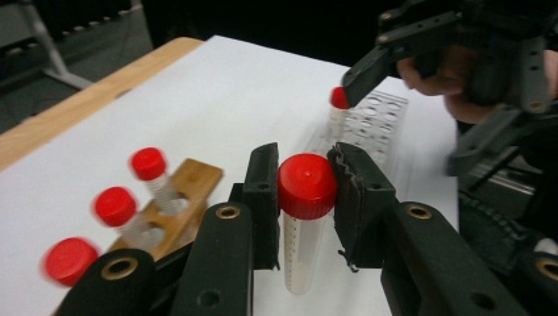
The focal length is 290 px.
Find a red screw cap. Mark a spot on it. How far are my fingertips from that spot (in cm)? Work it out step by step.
Where the fingertips would meet: pixel (303, 177), depth ~ 11.4 cm
Red screw cap: pixel (148, 162), depth ~ 17.5 cm
Ahead = object depth - fingertip depth = 17.5 - 11.4 = 6.1 cm
Right of the fingertips ~ -9.0 cm
Down from the fingertips ~ -0.5 cm
Distance = sqrt(ahead**2 + right**2 + down**2) = sqrt(6.1**2 + (-9.0)**2 + (-0.5)**2) = 10.9 cm
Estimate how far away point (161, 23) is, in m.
1.390
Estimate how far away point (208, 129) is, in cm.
40.5
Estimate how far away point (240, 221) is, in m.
0.068
